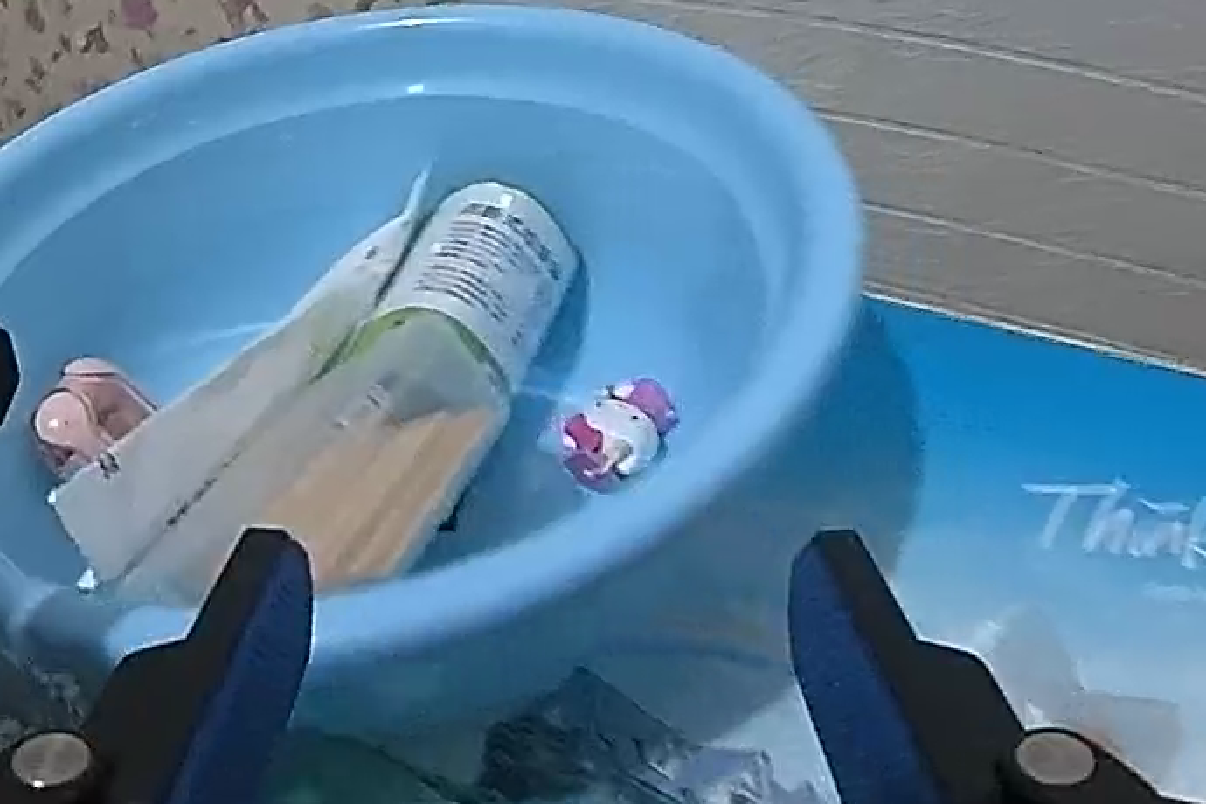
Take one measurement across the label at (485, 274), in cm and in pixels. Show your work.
Real size ~ 4.6 cm
Edges: (420, 238), (555, 312)
Size in pixels = sqrt((555 - 420)**2 + (312 - 238)**2) = 154 px
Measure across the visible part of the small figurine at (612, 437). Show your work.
Real size ~ 3.6 cm
Edges: (569, 470), (668, 396)
Size in pixels = sqrt((668 - 569)**2 + (470 - 396)**2) = 124 px
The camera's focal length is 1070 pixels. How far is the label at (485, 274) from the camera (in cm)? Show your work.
Depth = focal length * real size / size in pixels = 1070 * 4.6 / 154 = 32.0 cm
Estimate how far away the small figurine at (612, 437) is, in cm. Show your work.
Depth = focal length * real size / size in pixels = 1070 * 3.6 / 124 = 31.1 cm
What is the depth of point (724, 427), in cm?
18.1
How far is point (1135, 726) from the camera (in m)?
0.210
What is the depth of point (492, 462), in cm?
31.2
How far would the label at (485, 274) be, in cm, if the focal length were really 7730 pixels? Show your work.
Depth = focal length * real size / size in pixels = 7730 * 4.6 / 154 = 230.9 cm
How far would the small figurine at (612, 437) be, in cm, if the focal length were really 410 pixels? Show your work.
Depth = focal length * real size / size in pixels = 410 * 3.6 / 124 = 11.9 cm
